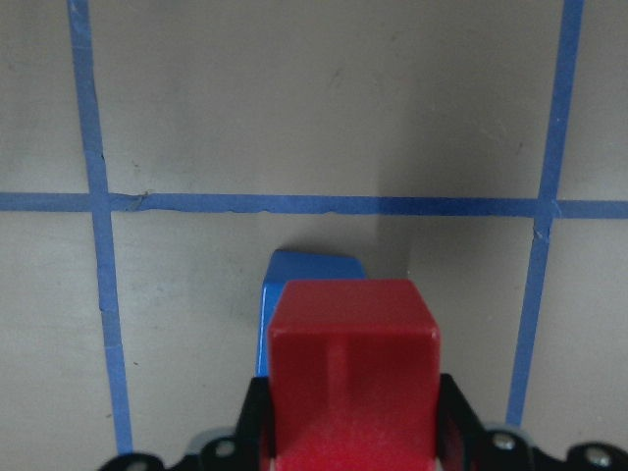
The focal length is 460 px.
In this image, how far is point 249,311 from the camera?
25.9cm

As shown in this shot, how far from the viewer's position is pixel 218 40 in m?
0.222

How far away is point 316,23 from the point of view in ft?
0.723

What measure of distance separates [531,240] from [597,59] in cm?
9.6

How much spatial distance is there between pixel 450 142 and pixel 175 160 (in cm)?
14.3

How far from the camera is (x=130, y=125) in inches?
9.12

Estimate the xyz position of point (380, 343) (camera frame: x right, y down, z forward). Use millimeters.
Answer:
(19, 31, 132)

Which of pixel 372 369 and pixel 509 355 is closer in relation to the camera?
pixel 372 369

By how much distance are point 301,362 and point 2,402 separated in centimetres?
24.0

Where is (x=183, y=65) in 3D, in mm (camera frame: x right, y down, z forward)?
(-65, -84, 225)

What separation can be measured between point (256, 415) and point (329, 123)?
152mm

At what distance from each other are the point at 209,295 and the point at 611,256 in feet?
0.740

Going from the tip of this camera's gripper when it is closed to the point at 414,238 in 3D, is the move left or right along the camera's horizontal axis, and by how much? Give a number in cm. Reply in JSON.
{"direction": "right", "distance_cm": 4.2}

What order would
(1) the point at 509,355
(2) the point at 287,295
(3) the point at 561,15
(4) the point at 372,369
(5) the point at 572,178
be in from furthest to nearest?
(1) the point at 509,355, (5) the point at 572,178, (3) the point at 561,15, (2) the point at 287,295, (4) the point at 372,369

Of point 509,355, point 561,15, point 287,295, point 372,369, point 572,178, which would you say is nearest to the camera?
point 372,369

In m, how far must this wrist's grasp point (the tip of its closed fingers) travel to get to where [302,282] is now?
0.045

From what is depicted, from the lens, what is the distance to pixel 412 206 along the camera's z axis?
24.4cm

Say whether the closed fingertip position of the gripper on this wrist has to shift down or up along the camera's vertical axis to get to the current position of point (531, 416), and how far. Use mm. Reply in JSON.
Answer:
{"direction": "down", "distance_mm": 53}

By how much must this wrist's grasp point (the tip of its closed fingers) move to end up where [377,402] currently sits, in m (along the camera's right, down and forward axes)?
(0.006, -0.009, -0.026)

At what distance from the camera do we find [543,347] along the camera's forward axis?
267mm

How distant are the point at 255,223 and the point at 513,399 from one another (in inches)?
7.40

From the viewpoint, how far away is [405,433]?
0.134 m

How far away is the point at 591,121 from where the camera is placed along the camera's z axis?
9.20 inches

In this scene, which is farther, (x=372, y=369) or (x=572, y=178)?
(x=572, y=178)

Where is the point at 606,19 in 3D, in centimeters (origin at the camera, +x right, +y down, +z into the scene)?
(14.2, -10.6, 22.1)

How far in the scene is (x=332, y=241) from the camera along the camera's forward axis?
0.249 metres

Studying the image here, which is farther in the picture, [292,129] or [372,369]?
[292,129]
